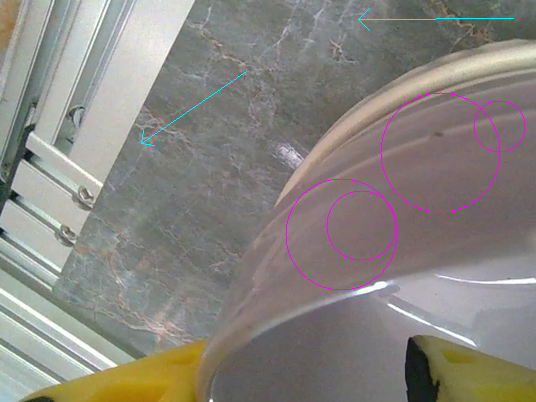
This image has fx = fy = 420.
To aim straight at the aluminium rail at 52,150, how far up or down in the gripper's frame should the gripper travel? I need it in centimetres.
up by 0.9 cm

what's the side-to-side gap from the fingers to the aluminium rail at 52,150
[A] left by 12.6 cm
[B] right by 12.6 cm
A

